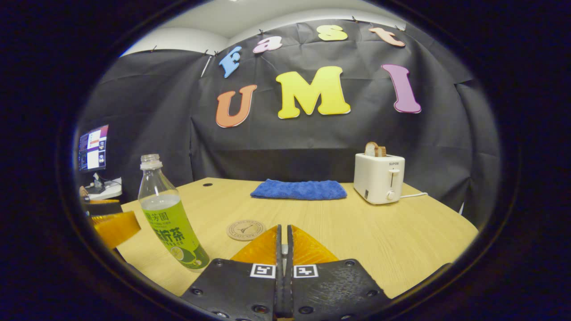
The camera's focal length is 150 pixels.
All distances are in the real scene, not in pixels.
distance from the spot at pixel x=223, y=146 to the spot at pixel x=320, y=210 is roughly 72.4cm
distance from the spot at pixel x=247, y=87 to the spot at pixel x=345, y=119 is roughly 65.3cm
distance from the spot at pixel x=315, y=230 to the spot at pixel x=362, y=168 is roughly 31.4cm
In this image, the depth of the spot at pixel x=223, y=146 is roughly 82.6cm.
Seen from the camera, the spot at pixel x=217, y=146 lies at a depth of 84.4cm.
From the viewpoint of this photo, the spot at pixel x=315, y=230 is 28.8cm away.
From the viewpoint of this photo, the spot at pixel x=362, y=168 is 46.5cm away.
